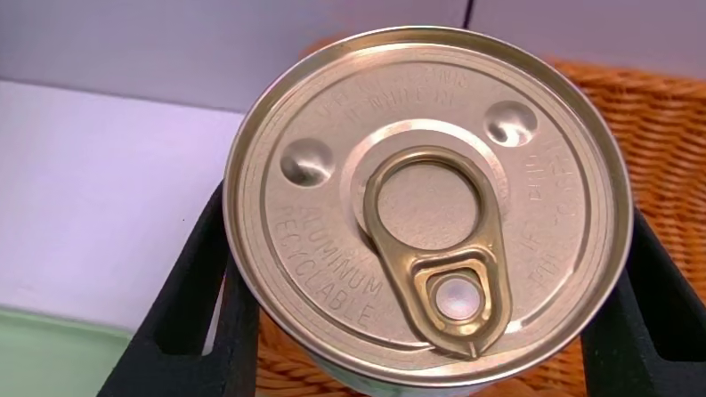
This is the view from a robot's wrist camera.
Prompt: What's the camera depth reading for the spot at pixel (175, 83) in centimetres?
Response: It's about 39.5 centimeters away.

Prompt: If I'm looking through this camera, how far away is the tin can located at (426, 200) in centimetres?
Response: Its depth is about 9.6 centimeters.

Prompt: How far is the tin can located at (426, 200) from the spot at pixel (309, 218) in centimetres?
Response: My estimate is 2.0 centimeters.

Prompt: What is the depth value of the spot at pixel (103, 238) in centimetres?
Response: Maybe 35.7 centimeters.

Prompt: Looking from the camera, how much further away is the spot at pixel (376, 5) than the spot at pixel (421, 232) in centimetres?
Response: It's 21.9 centimeters deeper.

